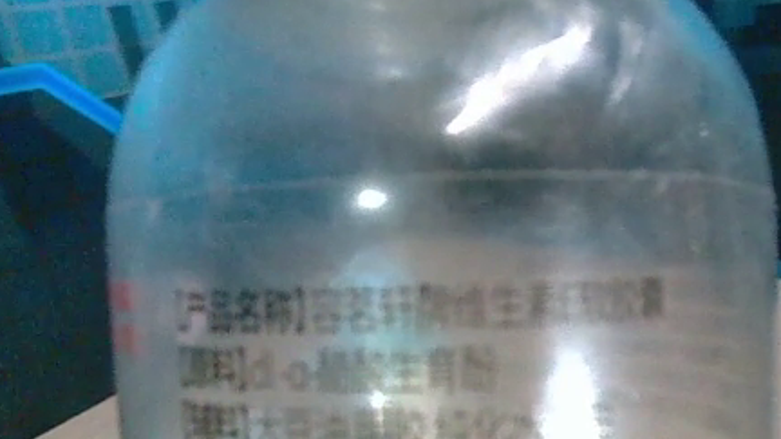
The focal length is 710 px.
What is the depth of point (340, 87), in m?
0.052
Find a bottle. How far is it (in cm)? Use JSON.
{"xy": [443, 210], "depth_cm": 5.0}
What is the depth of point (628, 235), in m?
0.052
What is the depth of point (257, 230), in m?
0.050
